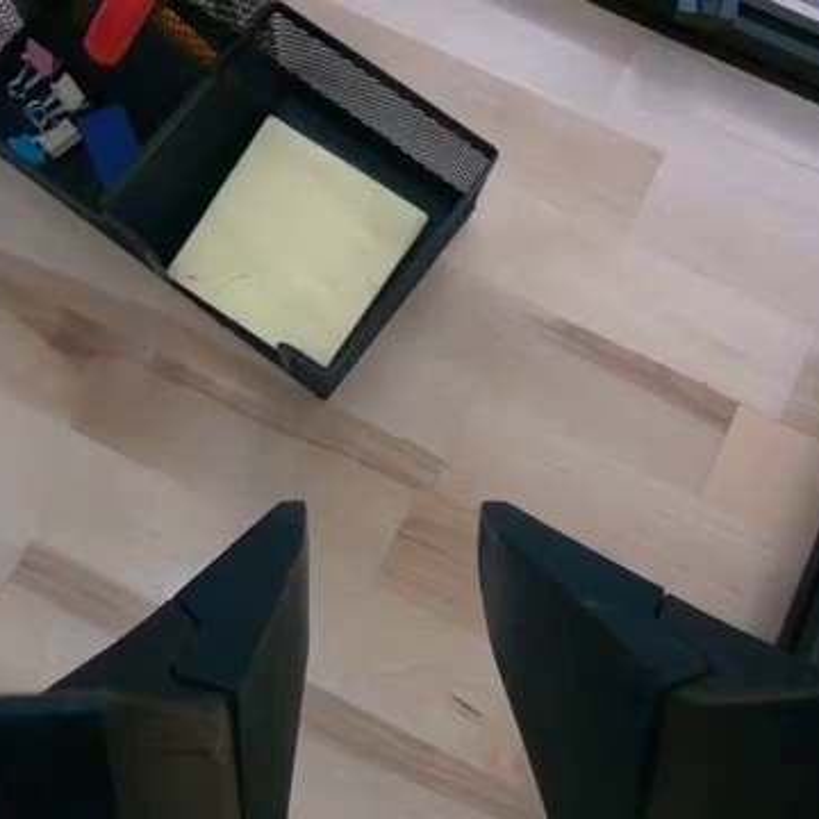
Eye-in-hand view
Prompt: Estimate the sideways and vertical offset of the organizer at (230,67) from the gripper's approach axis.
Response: 52 mm to the left, 77 mm up.

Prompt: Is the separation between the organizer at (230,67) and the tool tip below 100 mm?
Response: No.

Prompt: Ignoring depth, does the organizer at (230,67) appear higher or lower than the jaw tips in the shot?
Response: Higher.

